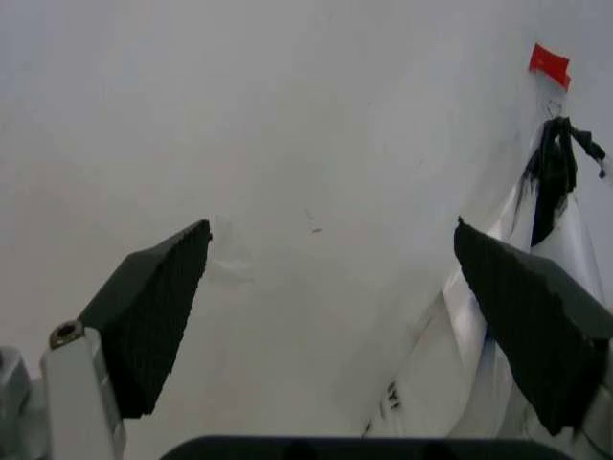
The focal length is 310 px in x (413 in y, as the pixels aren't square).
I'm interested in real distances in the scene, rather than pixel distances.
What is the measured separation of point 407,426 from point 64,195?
0.50 metres

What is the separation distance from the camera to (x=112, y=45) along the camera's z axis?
366 millimetres

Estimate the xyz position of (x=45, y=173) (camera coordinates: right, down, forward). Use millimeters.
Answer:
(-327, -56, 386)

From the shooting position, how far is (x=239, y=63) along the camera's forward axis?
14.96 inches

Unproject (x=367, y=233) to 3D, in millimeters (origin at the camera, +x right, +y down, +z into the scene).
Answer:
(86, 0, 429)

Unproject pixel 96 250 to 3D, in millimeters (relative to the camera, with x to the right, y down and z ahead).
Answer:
(-276, 17, 408)

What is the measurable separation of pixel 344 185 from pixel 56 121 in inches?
14.31

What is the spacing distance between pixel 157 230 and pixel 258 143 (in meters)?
0.16

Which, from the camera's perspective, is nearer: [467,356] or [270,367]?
[467,356]

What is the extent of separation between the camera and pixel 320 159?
16.05 inches

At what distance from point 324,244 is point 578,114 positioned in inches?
14.49

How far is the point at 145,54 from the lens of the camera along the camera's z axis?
0.37 metres

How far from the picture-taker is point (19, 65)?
363 mm

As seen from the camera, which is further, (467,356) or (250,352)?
(250,352)

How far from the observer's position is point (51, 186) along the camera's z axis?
0.39 metres

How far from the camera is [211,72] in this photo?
37.9 centimetres

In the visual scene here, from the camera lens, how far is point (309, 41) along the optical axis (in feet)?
1.25

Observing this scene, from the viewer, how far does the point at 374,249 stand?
43.3cm

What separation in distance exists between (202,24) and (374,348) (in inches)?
15.64

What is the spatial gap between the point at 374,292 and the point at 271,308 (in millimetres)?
148
